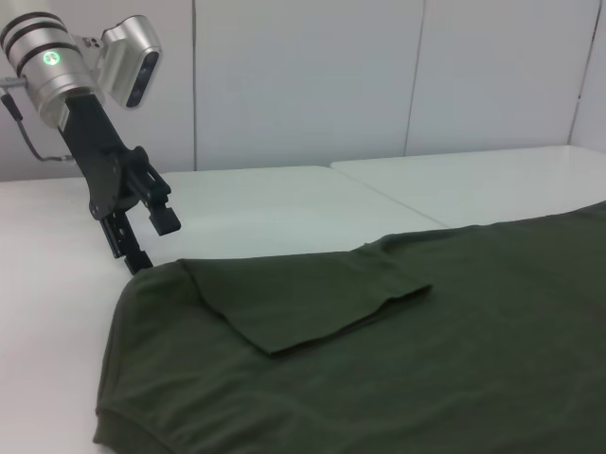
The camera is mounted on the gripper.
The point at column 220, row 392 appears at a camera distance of 35.6 cm.
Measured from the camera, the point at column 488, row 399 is 37.1 cm away.
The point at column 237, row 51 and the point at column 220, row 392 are 62.4 cm apart.
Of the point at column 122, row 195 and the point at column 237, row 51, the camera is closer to the point at column 122, row 195.
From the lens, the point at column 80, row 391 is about 36.3 cm away.
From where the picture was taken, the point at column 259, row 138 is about 92.4 cm away.
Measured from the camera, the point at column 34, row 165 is 79.9 cm away.
